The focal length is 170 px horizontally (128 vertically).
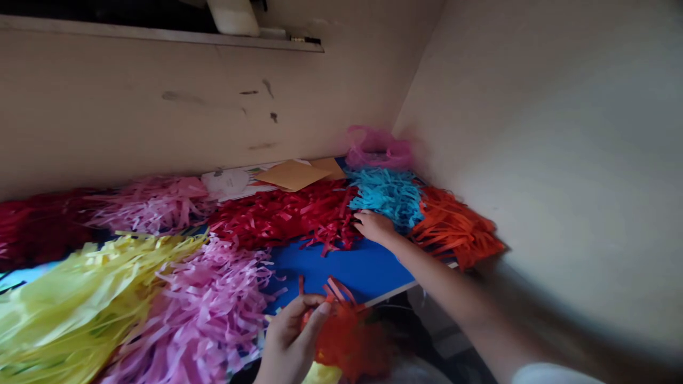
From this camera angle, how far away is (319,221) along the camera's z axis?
425 mm

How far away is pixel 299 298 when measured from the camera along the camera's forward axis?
0.226m

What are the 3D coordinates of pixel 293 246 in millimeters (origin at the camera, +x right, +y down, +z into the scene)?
(-126, 174, 405)

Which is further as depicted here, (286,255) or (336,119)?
(336,119)

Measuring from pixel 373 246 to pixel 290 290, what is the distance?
0.213 m

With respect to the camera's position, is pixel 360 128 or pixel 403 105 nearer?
pixel 360 128

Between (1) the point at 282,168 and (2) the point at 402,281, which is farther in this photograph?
(1) the point at 282,168

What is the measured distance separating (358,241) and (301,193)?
0.229 metres

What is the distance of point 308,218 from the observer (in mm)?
420

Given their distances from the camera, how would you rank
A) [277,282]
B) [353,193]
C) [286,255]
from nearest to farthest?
[277,282] → [286,255] → [353,193]

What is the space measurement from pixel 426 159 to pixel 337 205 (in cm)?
37.5

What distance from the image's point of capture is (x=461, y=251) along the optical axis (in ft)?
1.358

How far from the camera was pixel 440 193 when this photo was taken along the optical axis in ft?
1.795

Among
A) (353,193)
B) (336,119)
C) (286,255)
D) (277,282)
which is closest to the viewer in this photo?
(277,282)

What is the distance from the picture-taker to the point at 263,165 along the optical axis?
0.586m

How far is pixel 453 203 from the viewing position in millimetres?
501

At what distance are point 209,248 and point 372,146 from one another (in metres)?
0.592

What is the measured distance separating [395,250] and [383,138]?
472 millimetres

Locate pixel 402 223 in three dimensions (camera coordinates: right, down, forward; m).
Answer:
(0.151, 0.110, 0.447)

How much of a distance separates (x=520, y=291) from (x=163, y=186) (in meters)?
1.035

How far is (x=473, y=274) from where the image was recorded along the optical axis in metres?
0.556

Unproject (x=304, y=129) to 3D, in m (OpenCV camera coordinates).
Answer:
(-0.131, -0.263, 0.538)

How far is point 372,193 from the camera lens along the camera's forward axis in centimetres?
44.7
